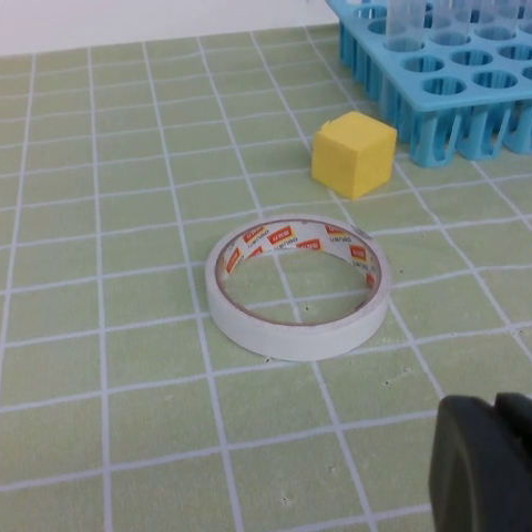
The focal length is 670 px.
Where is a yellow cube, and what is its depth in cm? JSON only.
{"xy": [351, 153], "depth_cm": 39.4}
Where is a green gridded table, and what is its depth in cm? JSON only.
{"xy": [40, 334], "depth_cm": 33.6}
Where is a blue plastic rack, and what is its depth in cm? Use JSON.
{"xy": [471, 100], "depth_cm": 39.9}
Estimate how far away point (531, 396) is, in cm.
29.4
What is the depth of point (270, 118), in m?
0.502
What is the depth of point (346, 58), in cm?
56.1
